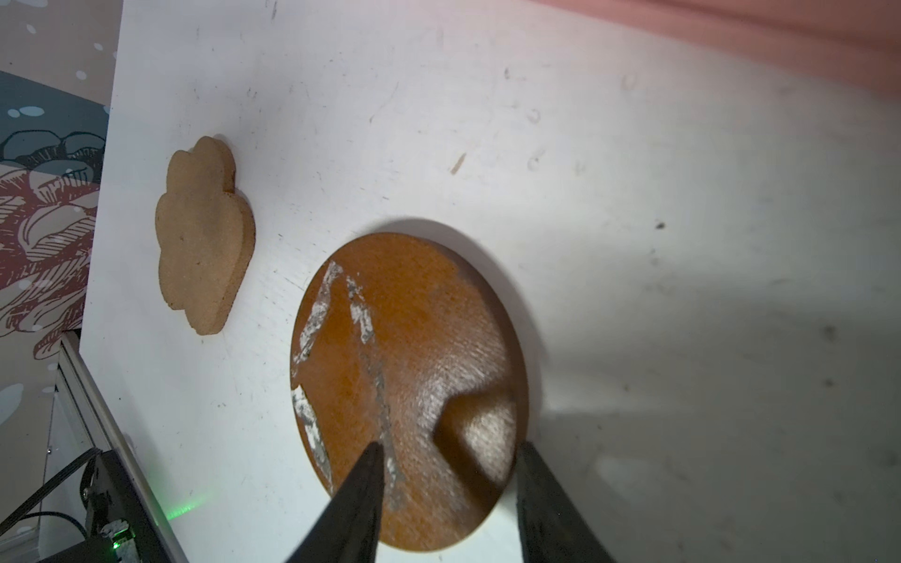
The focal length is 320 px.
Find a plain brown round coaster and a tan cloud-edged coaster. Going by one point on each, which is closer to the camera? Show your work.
Plain brown round coaster: at (408, 368), depth ≈ 11.3 cm
Tan cloud-edged coaster: at (204, 217), depth ≈ 20.2 cm
Compare the depths: 11.3 < 20.2
Answer: plain brown round coaster
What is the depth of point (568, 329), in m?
0.096
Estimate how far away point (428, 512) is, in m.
0.107
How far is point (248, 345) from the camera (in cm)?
18.6
